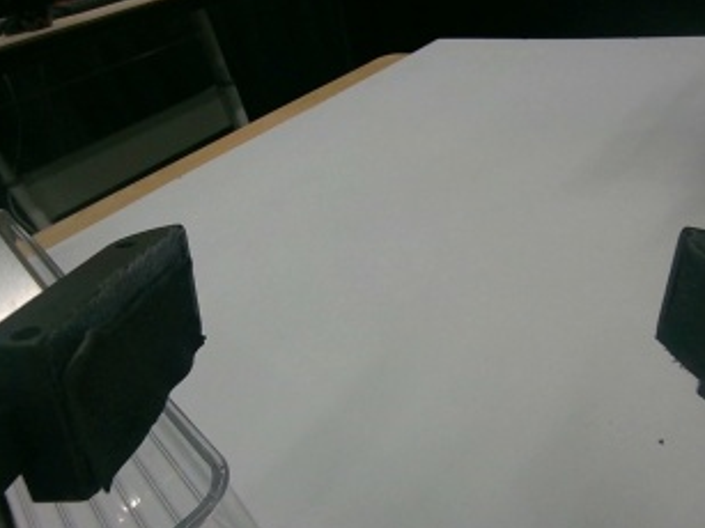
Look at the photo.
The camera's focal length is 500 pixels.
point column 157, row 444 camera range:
9in
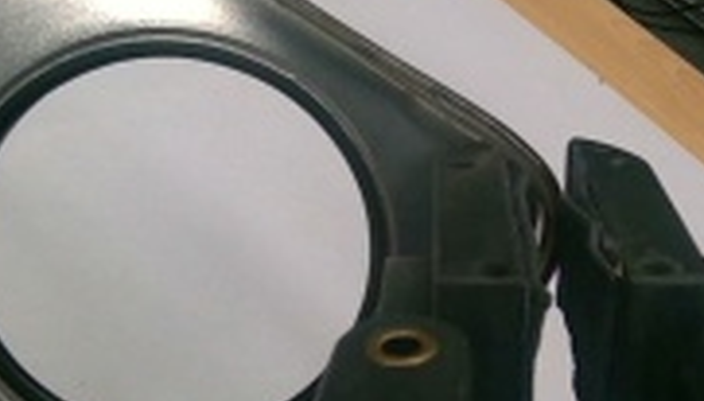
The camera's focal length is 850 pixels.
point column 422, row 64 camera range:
15in
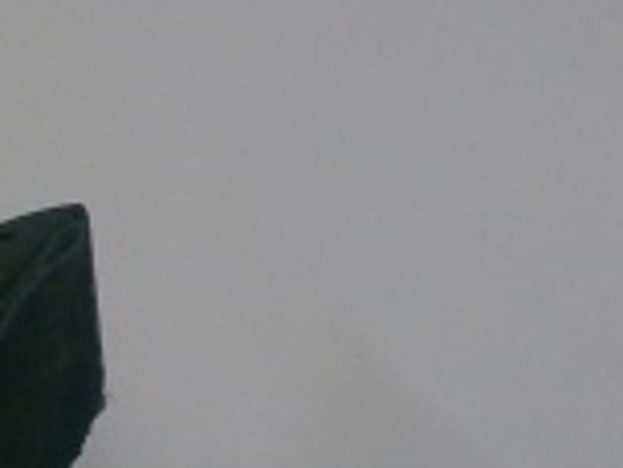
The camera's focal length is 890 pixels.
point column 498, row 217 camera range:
10in
